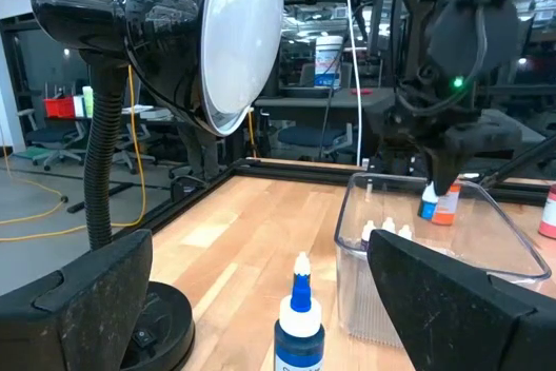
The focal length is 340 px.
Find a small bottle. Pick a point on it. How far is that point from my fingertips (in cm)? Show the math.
Where the fingertips would meet: at (264, 244), depth ~ 11.0 cm
Small bottle: at (298, 328), depth ~ 21.5 cm
Ahead = object depth - fingertip depth = 21.5 - 11.0 = 10.5 cm
Right of the fingertips ~ 3.2 cm
Down from the fingertips ~ 7.1 cm
Total distance = sqrt(ahead**2 + right**2 + down**2) = sqrt(10.5**2 + 3.2**2 + 7.1**2) = 13.1 cm
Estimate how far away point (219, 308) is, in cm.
37.2
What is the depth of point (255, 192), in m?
0.71
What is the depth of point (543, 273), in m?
0.25
